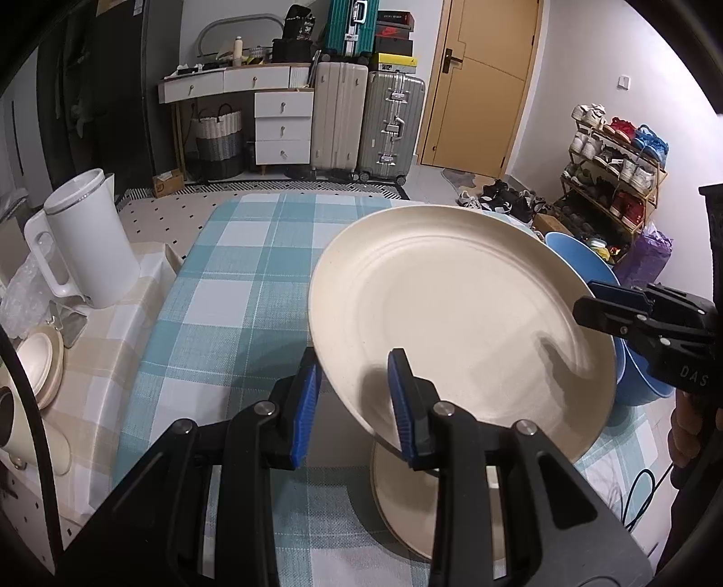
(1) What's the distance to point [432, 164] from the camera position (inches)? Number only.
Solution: 88.1
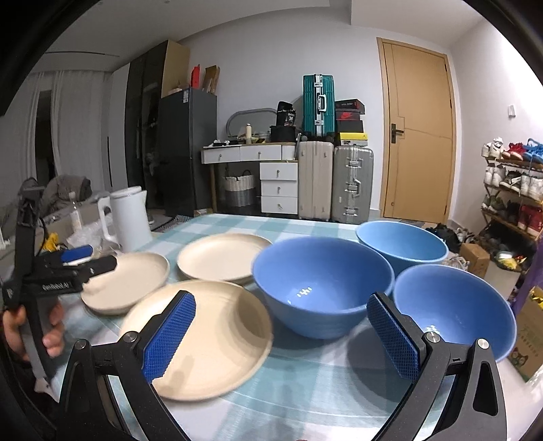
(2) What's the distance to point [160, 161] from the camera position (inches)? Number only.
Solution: 82.0
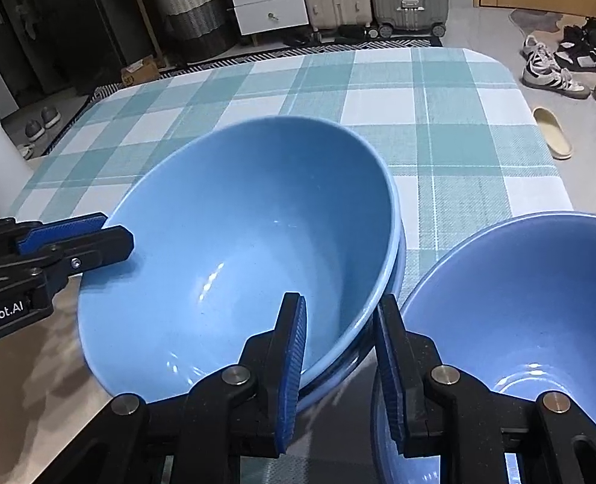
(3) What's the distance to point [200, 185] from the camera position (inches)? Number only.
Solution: 8.8
